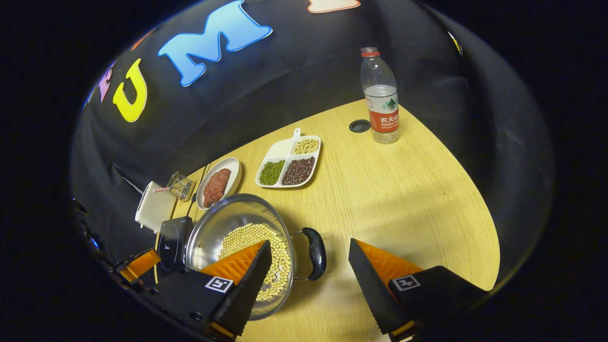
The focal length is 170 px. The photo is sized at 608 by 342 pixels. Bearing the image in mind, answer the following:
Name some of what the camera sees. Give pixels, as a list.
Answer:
- water bottle [382, 99]

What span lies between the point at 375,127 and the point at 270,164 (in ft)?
0.87

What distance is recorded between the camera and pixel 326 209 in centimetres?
26.3

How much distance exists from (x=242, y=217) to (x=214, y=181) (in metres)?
0.23

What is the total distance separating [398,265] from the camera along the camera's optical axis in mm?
79

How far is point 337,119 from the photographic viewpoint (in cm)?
42.6

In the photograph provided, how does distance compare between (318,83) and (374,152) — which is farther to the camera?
(318,83)

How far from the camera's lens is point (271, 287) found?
19.3 centimetres

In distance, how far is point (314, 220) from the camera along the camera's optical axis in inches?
10.17

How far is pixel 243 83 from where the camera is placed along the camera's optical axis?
411mm

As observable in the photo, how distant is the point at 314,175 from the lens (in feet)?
1.07

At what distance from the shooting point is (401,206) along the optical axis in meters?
0.20

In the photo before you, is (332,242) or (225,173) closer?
(332,242)

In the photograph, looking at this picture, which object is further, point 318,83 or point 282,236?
point 318,83

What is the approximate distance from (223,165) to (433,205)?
1.922ft

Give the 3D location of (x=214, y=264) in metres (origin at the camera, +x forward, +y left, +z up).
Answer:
(0.085, 0.066, -0.076)

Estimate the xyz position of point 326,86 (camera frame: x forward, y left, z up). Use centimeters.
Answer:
(42.8, -6.6, 29.4)

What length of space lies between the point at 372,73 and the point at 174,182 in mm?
729
